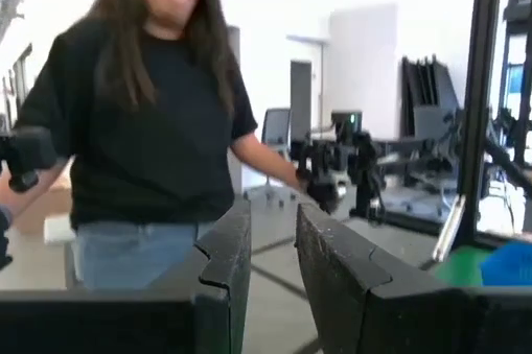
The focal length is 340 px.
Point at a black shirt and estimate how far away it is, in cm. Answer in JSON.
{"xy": [149, 174], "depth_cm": 67.1}
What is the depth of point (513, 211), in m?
1.556
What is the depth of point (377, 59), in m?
4.548
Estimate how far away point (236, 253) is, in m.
0.072
